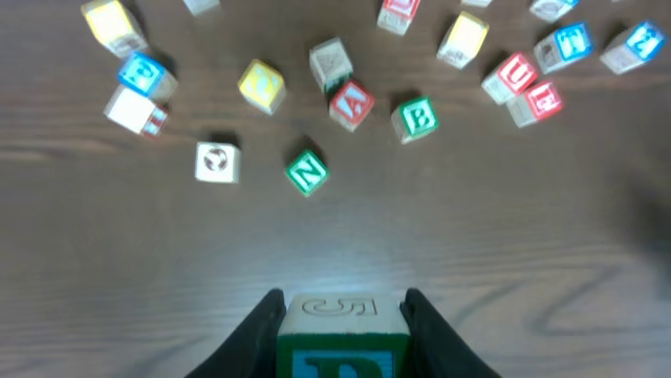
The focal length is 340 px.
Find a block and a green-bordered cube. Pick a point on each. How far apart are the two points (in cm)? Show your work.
Block: pixel (343, 335), depth ≈ 7.0 cm
Green-bordered cube: pixel (413, 116), depth ≈ 30.4 cm
Offset across the image ≈ 11.6 cm
Depth offset = 30.4 − 7.0 = 23.4 cm
Total distance = √(offset across the image² + depth offset²) = √(11.6² + 23.4²) = 26.1 cm
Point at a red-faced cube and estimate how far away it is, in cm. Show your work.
Pixel: (352, 101)
Edges: (338, 121), (363, 89)
Size in the image = √((363 − 338)² + (121 − 89)²) = 41 px
Physical size ≈ 3.6 cm
Depth = focal length × physical size ÷ size in the image = 340 × 3.6 ÷ 41 = 29.9 cm
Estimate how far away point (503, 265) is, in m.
0.34
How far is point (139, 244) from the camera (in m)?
0.31
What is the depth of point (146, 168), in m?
0.32
